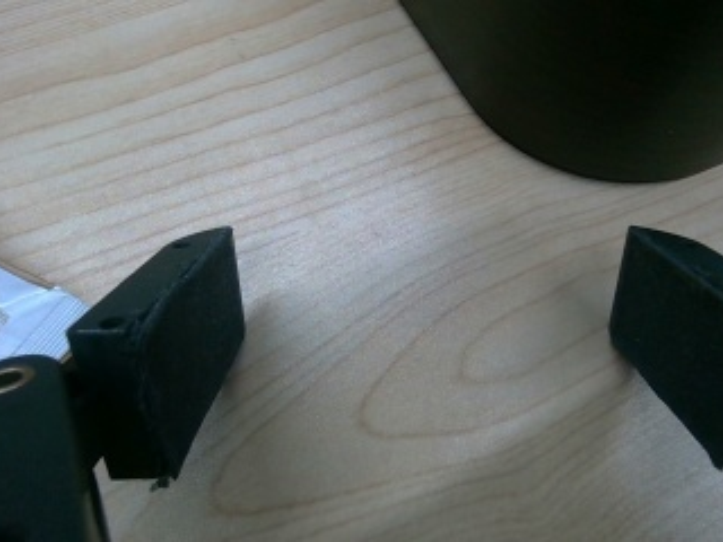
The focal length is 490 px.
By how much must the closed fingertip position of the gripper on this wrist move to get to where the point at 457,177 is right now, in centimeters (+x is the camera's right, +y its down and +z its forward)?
(0.5, -2.9, 0.5)

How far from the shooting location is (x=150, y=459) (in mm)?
67

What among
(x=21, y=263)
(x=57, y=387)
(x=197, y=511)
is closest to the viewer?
(x=57, y=387)

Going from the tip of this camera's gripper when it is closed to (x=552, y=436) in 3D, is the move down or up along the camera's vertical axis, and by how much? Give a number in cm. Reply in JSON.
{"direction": "down", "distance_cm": 2.5}

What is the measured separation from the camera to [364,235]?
111mm

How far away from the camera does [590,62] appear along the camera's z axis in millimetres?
88

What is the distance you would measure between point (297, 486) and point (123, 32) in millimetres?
130

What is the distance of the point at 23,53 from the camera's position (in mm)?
139

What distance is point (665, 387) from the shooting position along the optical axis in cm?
7.6

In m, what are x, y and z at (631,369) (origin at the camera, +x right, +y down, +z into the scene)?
(0.055, 0.020, 0.095)

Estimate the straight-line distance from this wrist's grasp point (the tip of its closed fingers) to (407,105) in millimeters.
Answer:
52

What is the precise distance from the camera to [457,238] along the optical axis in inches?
4.30

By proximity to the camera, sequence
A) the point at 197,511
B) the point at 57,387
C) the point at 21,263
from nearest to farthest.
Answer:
the point at 57,387 < the point at 197,511 < the point at 21,263

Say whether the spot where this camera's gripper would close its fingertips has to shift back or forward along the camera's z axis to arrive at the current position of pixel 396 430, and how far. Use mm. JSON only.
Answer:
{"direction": "back", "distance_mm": 19}

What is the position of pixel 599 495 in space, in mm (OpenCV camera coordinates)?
(43, 41, 86)

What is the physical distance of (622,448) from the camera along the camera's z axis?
0.09 meters

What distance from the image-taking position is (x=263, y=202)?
0.12 m

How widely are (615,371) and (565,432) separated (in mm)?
17

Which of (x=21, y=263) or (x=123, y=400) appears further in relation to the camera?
(x=21, y=263)

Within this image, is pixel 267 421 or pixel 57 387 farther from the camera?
pixel 267 421

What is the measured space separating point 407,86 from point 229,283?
2.91 inches

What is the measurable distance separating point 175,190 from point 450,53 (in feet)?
0.25

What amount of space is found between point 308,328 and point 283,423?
1.9 cm

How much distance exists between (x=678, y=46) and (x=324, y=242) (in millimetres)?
76

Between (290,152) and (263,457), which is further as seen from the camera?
(290,152)

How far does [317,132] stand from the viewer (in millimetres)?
124

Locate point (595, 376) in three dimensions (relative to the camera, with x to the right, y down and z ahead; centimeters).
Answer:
(4.7, 2.1, 9.5)
